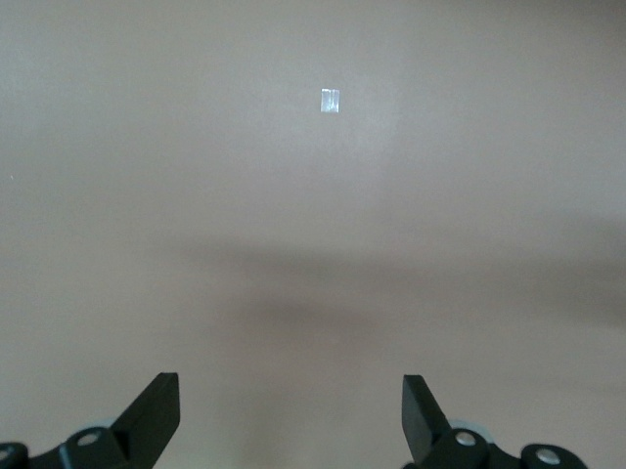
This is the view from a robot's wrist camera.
what depth is the point at 242,224 at
(Unit: cm) -> 55.8 cm
Where along the depth axis is the point at 454,375, counting from the camera, in cm? -> 58.7 cm
Which object has the greater depth, the point at 437,45 or the point at 385,353? -> The point at 385,353
How far into the scene is the point at 601,234, counting from the camera, in cm? -> 54.3 cm
For the log: distance between the point at 93,128 and the point at 454,375, in cm? -> 65.5 cm
What is the distance between the camera and the point at 603,287, in cm? -> 55.6 cm
depth from camera for the point at 93,128
(Unit: cm) -> 54.2 cm
What's the spatial distance between the point at 603,287 and the point at 601,234, in cm? -> 8.0 cm
